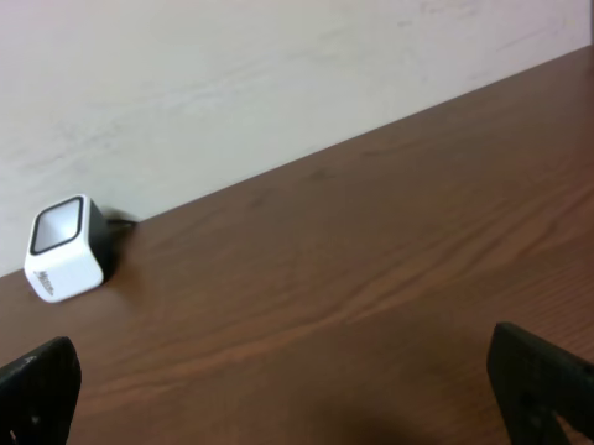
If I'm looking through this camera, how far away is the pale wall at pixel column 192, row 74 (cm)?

Looks like 52.5 centimetres.

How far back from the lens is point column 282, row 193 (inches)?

21.0 inches, roughly.

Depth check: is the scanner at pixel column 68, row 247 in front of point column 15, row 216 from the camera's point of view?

yes

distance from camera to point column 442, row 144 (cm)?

About 50.7 centimetres.

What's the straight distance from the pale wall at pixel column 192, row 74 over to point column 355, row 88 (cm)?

I get 22.7 centimetres.

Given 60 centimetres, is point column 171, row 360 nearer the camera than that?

yes

